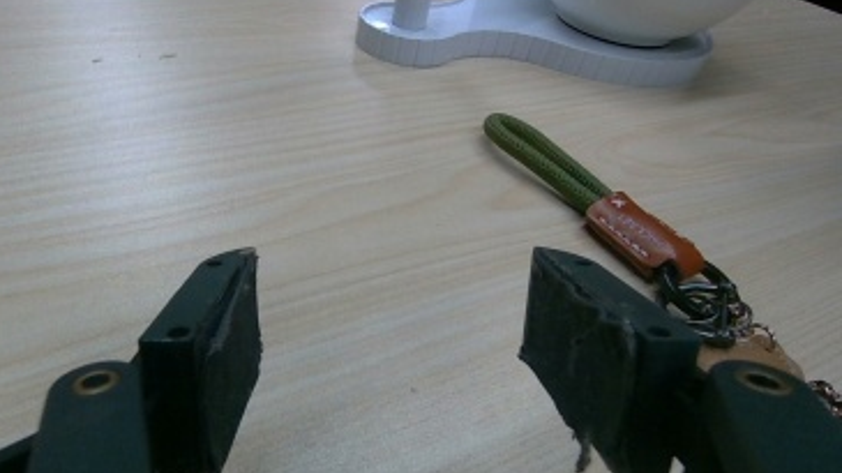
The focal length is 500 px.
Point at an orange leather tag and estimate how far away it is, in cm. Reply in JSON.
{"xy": [647, 241], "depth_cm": 17.4}
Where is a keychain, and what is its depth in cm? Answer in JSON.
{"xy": [697, 294], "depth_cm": 16.4}
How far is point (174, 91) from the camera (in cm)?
22.9
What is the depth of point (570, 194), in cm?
19.8
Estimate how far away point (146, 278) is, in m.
0.150
